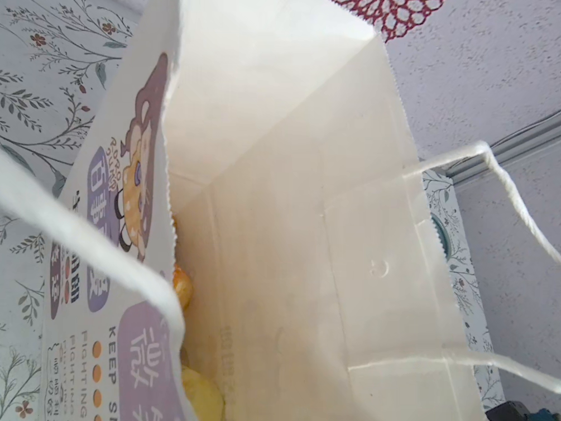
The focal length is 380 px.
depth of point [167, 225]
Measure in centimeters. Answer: 10.4
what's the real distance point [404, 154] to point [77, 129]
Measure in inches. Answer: 12.8
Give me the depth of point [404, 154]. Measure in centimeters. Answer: 19.8
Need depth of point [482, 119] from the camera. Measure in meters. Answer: 0.827
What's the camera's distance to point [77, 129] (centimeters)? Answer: 36.9
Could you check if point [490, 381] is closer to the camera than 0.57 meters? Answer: nope
